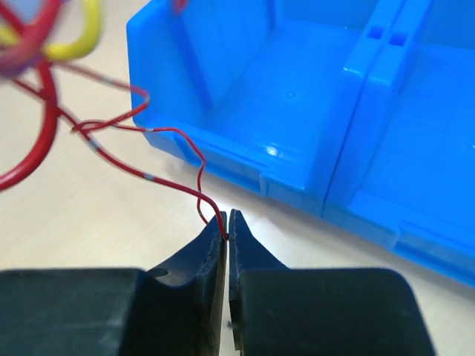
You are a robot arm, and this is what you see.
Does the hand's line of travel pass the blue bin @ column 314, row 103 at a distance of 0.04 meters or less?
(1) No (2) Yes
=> 1
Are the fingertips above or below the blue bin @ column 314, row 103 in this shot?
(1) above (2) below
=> 2
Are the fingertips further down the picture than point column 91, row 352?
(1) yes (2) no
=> 2
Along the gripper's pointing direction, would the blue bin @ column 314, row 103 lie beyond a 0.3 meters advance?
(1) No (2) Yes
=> 1
